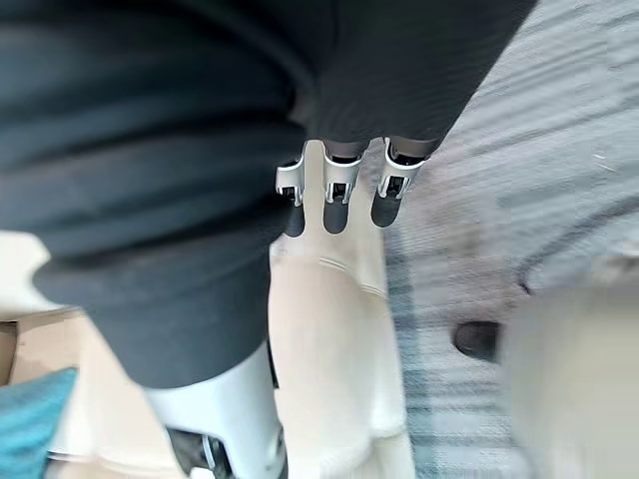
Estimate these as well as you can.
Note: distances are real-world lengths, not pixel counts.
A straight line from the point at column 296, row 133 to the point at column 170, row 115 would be 0.026 m long.
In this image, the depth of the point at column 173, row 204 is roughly 0.048 m.
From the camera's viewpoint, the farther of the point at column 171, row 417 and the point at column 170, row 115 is the point at column 171, row 417.
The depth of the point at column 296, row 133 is 0.061 m.
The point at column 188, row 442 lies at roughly 0.070 m from the camera.
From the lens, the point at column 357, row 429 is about 0.298 m away.
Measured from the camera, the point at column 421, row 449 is 0.532 m away.
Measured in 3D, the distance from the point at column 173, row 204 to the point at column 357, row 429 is 0.318 m.
